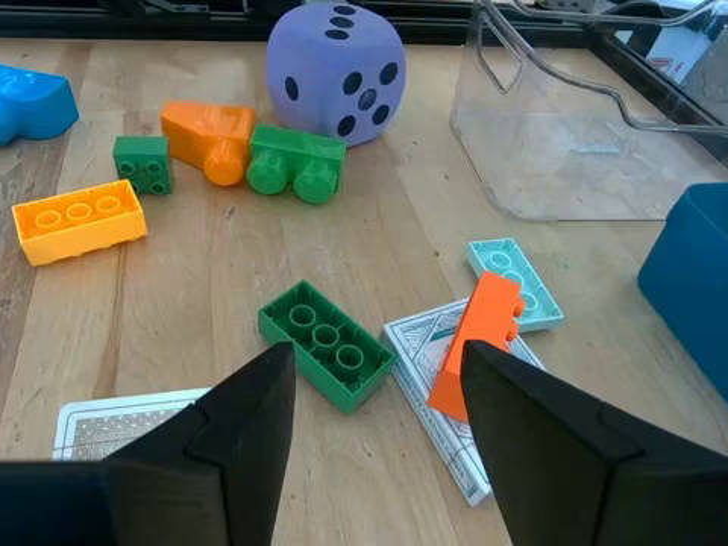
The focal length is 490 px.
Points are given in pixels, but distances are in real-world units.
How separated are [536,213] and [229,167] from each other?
214 mm

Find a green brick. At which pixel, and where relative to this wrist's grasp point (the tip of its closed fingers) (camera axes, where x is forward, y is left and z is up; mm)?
(326, 348), offset (121, 21, -16)

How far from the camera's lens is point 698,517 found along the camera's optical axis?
0.154 ft

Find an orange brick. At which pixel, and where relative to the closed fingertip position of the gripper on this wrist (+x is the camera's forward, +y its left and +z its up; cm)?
(486, 311), offset (11.4, -5.1, 0.2)

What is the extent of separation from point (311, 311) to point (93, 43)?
0.37m

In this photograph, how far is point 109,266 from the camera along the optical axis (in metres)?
0.27

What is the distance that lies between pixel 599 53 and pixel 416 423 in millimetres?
520

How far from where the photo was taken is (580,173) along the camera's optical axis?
33.1 cm

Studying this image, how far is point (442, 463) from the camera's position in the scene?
0.741 feet

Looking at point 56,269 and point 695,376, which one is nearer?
point 56,269

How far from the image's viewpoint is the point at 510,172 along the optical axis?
13.25 inches

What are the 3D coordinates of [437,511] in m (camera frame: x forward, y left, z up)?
(0.211, -0.031, -0.102)

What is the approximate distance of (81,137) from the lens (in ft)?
1.12

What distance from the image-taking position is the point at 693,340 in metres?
0.29

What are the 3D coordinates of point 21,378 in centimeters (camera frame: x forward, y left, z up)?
(21.7, 16.0, -4.9)

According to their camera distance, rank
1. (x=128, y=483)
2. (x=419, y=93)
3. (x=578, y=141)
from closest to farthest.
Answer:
(x=128, y=483) < (x=578, y=141) < (x=419, y=93)

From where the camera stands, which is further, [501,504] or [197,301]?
[197,301]

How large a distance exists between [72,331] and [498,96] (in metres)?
0.30

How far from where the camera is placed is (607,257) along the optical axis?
34.2cm
